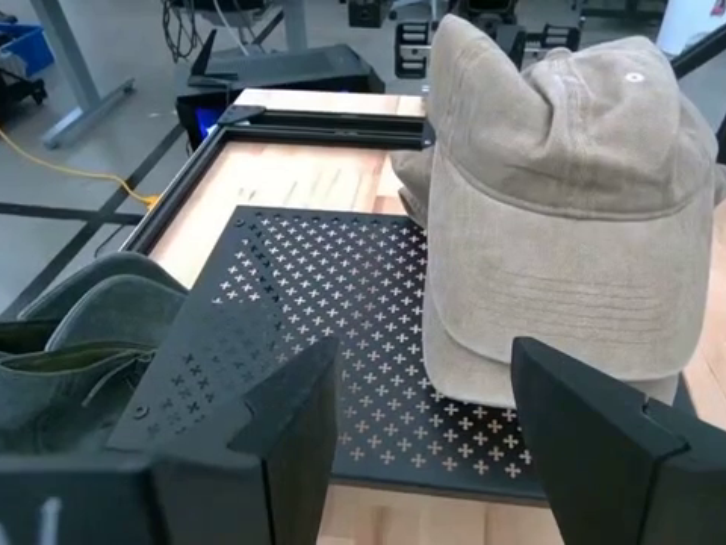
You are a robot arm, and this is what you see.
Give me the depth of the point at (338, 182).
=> 67.7 cm
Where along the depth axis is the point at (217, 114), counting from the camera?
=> 132.7 cm
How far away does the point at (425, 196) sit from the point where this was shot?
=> 32.1 cm
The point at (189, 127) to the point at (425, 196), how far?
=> 118.3 cm
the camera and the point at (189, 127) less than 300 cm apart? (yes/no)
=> yes
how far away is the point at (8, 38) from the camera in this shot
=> 283.6 cm
